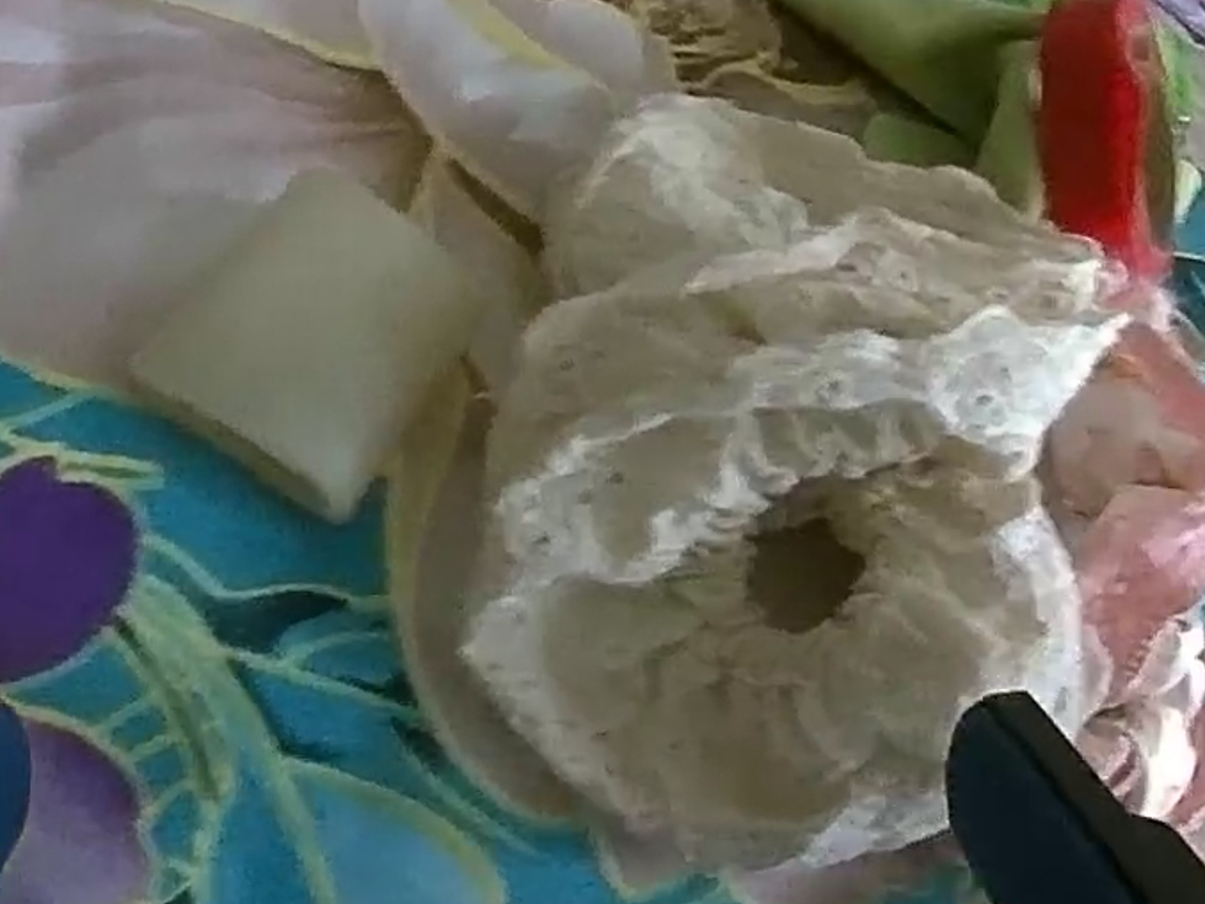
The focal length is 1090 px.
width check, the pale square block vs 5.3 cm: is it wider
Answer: Nope
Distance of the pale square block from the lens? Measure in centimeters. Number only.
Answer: 15.0
